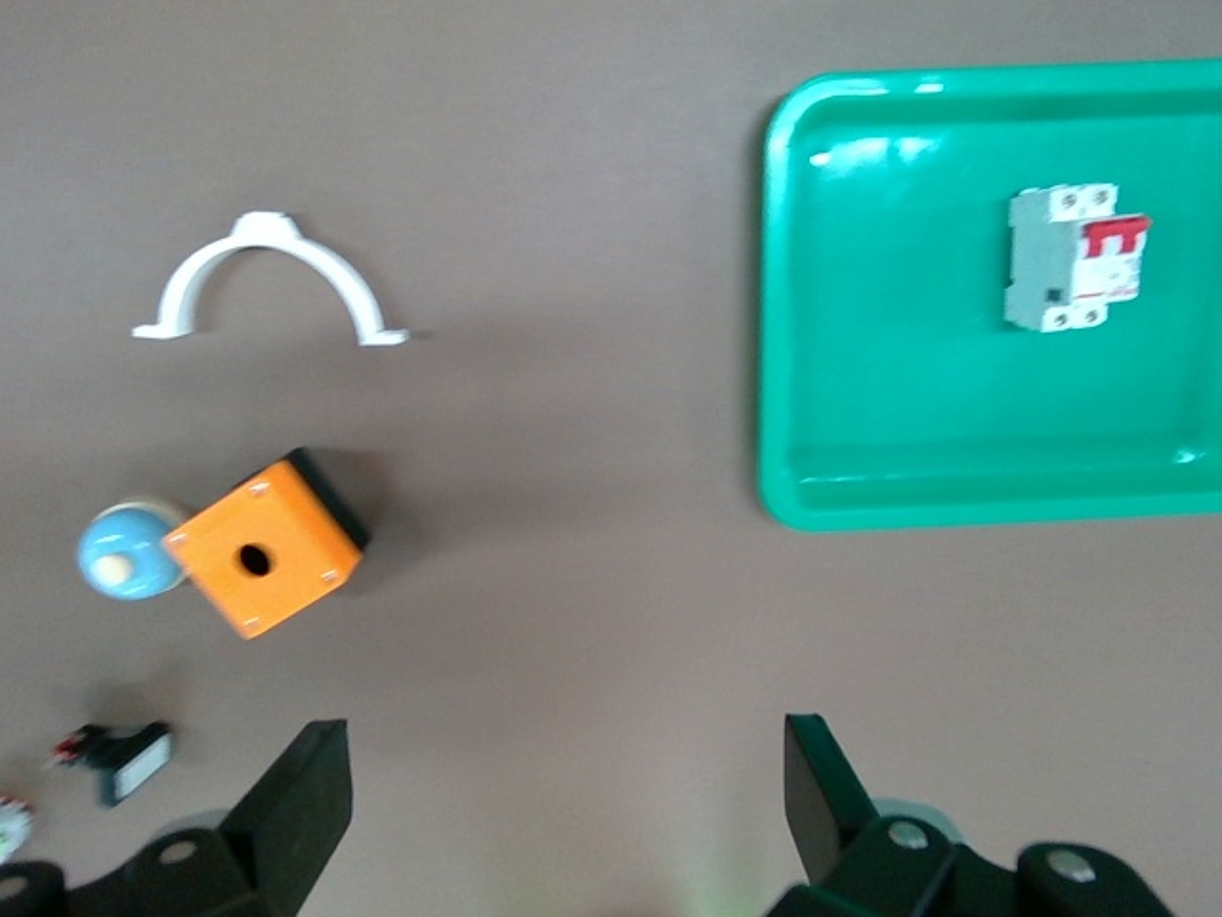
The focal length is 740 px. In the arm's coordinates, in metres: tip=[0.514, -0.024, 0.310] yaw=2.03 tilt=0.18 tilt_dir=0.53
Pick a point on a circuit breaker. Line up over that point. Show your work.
Circuit breaker: at (1072, 258)
Where the gripper would land: (585, 412)
Offset right in the picture ≈ 0.262 m
Offset up in the picture ≈ 0.092 m
Picture right, in the arm's axes = (cos(yaw), sin(yaw)) = (cos(2.03), sin(2.03)) = (-0.443, 0.896)
Picture up, in the arm's axes = (-sin(yaw), cos(yaw)) = (-0.896, -0.443)
Move = offset right × picture right + offset up × picture up = 0.262 × (-0.443, 0.896) + 0.092 × (-0.896, -0.443) = (-0.198, 0.194) m
New position = tip + move = (0.514, -0.024) + (-0.198, 0.194) = (0.316, 0.170) m
Distance to move = √((-0.198)² + 0.194²) = 0.277 m
Lined up before moving (within 0.02 m)? 0.277 ≥ 0.02, so no
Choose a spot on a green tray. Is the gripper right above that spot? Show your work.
Green tray: at (839, 383)
Where the gripper would land: (585, 412)
Offset right in the picture ≈ 0.161 m
Offset up in the picture ≈ 0.016 m
Picture right, in the arm's axes = (cos(yaw), sin(yaw)) = (cos(2.03), sin(2.03)) = (-0.443, 0.896)
Picture up, in the arm's axes = (-sin(yaw), cos(yaw)) = (-0.896, -0.443)
Move = offset right × picture right + offset up × picture up = 0.161 × (-0.443, 0.896) + 0.016 × (-0.896, -0.443) = (-0.086, 0.137) m
New position = tip + move = (0.514, -0.024) + (-0.086, 0.137) = (0.428, 0.113) m
Distance to move = √((-0.086)² + 0.137²) = 0.162 m
Lined up (within 0.02 m)? 0.162 ≥ 0.02, so no
